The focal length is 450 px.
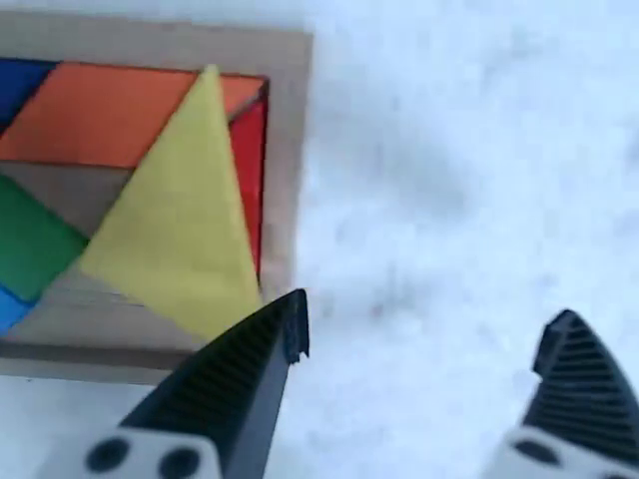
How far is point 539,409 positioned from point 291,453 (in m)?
0.141

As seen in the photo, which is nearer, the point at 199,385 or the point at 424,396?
the point at 199,385

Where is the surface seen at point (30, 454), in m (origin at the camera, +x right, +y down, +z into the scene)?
(-0.135, 0.097, 0.201)

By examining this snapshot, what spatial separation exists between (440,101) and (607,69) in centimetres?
4.1

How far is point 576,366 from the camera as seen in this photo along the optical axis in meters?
0.097

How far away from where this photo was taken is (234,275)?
0.135 m

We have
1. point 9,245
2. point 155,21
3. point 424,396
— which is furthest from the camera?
point 424,396

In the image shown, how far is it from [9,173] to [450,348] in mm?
147

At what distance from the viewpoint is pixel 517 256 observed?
5.59 inches

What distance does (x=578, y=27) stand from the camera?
0.106 metres

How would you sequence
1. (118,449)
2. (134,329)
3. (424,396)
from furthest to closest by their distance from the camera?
(424,396) → (134,329) → (118,449)

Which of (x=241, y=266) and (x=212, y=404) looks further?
(x=241, y=266)

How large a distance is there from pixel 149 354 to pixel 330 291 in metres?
0.071

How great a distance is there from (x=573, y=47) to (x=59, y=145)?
0.128 metres

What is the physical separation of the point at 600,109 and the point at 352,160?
0.214 feet

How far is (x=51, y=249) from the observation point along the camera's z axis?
13.0cm

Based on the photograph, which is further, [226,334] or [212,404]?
[226,334]

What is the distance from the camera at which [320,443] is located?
0.640ft

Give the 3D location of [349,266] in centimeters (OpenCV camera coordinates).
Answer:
(0.6, 0.9, 14.4)

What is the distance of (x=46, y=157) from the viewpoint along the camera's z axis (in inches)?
4.49

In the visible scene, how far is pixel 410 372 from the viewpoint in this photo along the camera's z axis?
0.560 feet

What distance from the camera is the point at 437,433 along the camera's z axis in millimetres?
190

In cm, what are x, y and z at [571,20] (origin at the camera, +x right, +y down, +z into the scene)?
(5.7, -5.1, 10.5)
